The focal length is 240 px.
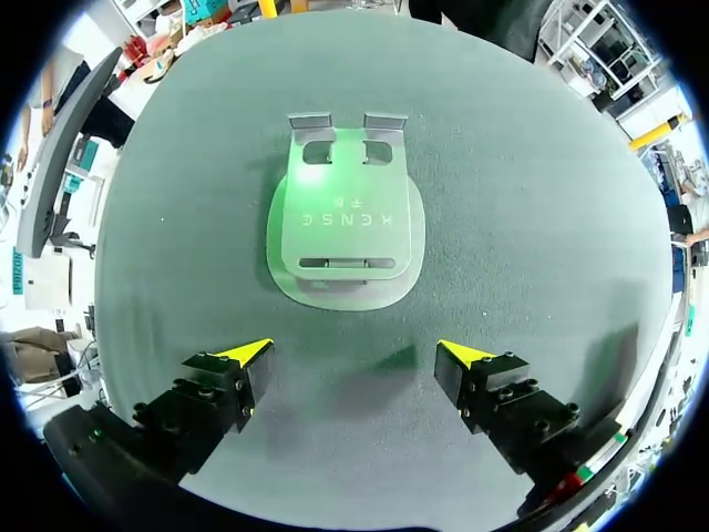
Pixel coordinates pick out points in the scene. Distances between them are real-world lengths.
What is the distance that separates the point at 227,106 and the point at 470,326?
218 millimetres

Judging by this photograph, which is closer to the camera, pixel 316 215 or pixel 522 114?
pixel 316 215

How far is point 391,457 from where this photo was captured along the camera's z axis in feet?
0.356

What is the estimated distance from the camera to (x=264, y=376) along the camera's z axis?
0.091 m

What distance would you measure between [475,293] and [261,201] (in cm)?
13.0

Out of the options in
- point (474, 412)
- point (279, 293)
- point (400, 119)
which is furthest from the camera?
point (279, 293)

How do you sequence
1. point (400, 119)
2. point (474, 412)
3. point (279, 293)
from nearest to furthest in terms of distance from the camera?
1. point (474, 412)
2. point (400, 119)
3. point (279, 293)

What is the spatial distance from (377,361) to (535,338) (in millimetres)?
111

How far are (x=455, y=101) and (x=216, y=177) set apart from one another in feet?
0.563

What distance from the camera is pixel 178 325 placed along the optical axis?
11.1 centimetres

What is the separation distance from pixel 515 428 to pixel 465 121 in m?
0.171

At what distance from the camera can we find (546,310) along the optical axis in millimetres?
120

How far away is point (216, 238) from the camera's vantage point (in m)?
0.117

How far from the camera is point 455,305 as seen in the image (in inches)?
4.65

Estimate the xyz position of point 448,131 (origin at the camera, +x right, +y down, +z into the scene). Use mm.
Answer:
(60, -84, 128)

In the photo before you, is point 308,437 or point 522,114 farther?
point 522,114

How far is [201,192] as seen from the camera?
11.9 cm

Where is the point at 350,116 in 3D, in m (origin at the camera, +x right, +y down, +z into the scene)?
(-0.004, -0.089, 0.126)

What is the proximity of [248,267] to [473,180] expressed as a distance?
14.0 cm

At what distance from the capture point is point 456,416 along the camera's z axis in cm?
11.2

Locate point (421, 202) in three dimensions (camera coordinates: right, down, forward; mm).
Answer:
(36, -32, 122)

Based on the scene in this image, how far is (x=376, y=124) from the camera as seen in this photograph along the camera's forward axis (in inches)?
3.98
